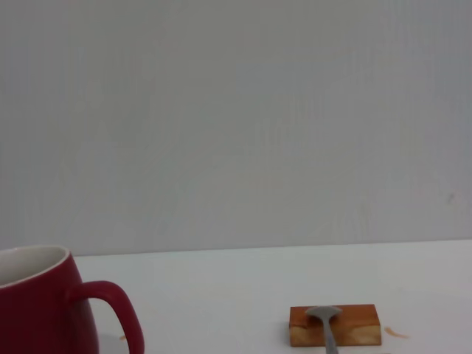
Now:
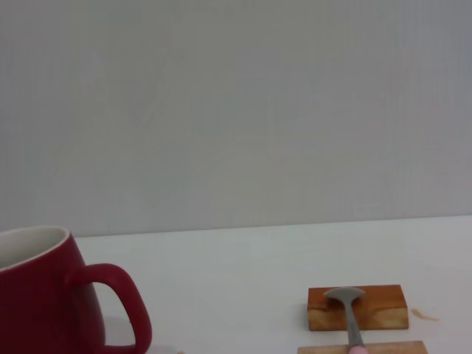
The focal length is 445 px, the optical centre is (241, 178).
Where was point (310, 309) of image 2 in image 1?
[291, 326]
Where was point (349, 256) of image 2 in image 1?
[329, 277]
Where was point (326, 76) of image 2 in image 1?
[309, 108]
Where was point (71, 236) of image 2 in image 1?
[70, 255]
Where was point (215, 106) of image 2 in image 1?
[205, 133]
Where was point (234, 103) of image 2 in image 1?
[223, 131]
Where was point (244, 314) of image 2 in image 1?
[230, 331]
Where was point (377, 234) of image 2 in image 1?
[356, 257]
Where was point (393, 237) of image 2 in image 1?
[370, 260]
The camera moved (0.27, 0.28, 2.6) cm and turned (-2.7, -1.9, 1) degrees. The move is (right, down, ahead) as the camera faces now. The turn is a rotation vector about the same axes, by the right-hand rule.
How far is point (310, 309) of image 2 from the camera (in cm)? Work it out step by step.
In image 1: (291, 326)
Lens distortion: small
With the camera's turn undone = (291, 326) rotated by (2.7, 1.9, -1) degrees = (308, 303)
Disparity in y = 303 - 309 = -6 px, too small to triangulate
Estimated depth: about 29.4 cm
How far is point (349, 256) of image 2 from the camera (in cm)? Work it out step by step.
In image 1: (329, 277)
Lens distortion: small
With the camera's turn undone = (329, 277) rotated by (2.7, 1.9, -1) degrees = (345, 254)
Disparity in x = 345 - 349 = -4 px, too small to triangulate
Estimated depth: about 39.8 cm
